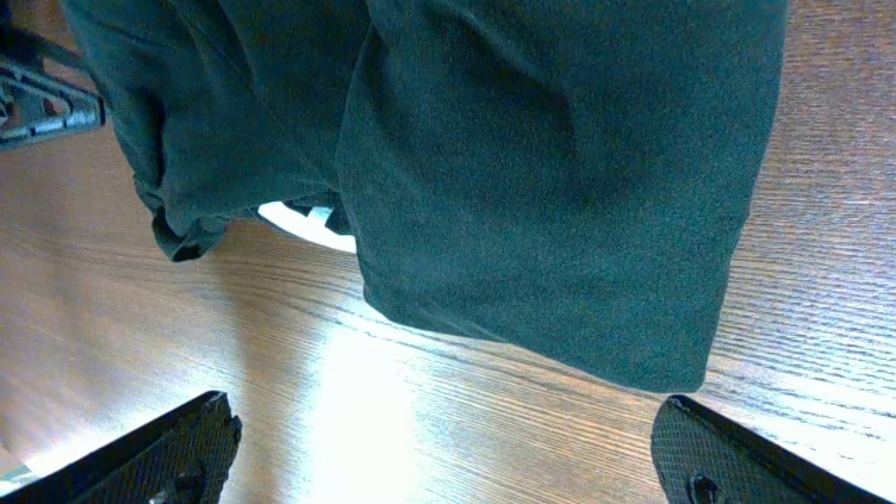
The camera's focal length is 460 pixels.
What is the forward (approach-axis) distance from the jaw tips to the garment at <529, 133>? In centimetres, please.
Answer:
~9 cm
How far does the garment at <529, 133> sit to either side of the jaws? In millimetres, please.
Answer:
29 mm to the right
